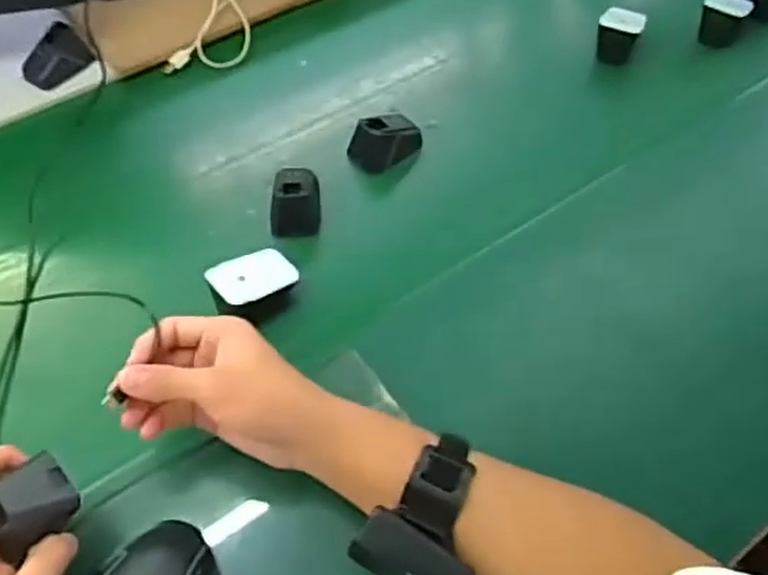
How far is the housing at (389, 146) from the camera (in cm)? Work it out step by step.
Endpoints: (349, 143), (422, 143)
True size: about 7.0 cm
Apparent size = 422 - 349 = 73 px
Focal length: about 760 px
Distance from the camera = focal length * true size / apparent size = 760 * 7.0 / 73 = 72.9 cm
